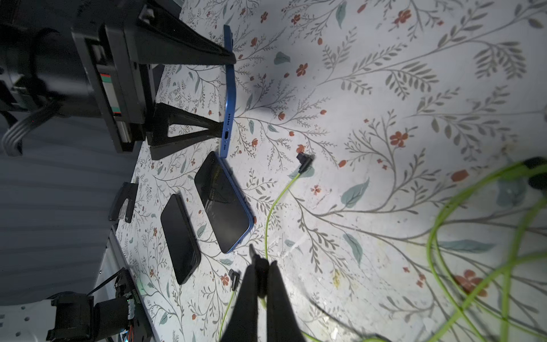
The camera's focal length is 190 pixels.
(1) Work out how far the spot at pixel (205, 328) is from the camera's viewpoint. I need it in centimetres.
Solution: roughly 27.3 centimetres
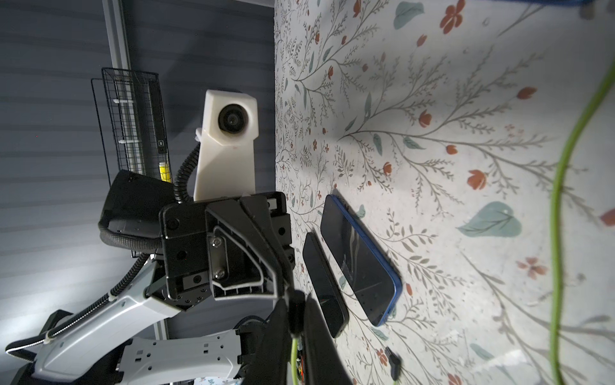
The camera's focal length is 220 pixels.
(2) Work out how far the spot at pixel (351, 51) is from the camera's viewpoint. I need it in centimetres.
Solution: roughly 24.4 centimetres
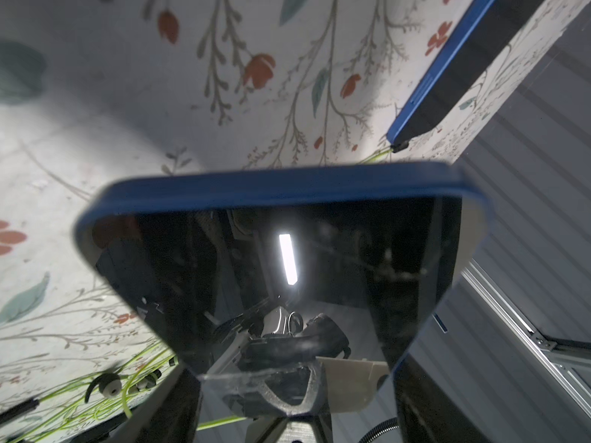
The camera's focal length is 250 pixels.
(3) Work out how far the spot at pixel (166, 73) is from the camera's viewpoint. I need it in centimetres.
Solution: roughly 6.7 centimetres
